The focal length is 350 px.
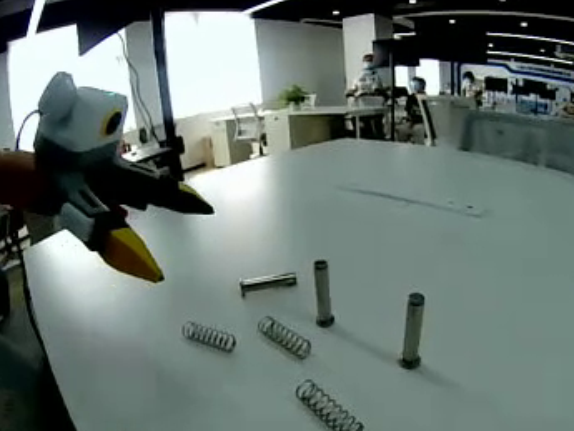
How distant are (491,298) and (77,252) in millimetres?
633

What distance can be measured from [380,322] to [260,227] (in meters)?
0.285

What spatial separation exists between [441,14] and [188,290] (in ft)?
17.436

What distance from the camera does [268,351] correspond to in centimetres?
26.7

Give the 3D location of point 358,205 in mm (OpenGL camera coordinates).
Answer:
(119, 18, -584)

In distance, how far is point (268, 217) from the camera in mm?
573

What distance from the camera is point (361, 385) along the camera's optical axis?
0.726 feet

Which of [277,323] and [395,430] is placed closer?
[395,430]

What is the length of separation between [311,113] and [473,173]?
2996 mm

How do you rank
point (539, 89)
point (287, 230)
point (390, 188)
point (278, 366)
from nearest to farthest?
point (278, 366), point (287, 230), point (390, 188), point (539, 89)

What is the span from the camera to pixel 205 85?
14.574 ft

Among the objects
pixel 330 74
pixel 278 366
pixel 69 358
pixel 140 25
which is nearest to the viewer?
pixel 278 366

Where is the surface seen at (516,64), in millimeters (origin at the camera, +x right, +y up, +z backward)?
(3638, 2738, -4577)

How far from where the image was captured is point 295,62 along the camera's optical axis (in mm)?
5002

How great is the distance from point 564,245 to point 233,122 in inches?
172.55

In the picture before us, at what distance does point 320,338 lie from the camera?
0.276 meters

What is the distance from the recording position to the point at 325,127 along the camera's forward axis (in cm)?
391.1

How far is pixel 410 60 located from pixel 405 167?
251.9 centimetres

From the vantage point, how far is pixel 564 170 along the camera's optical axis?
2.733 feet

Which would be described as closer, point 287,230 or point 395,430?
point 395,430

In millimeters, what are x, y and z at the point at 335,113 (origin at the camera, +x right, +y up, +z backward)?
(477, 1067, -3545)

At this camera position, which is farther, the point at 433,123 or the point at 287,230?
the point at 433,123

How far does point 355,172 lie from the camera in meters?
0.815
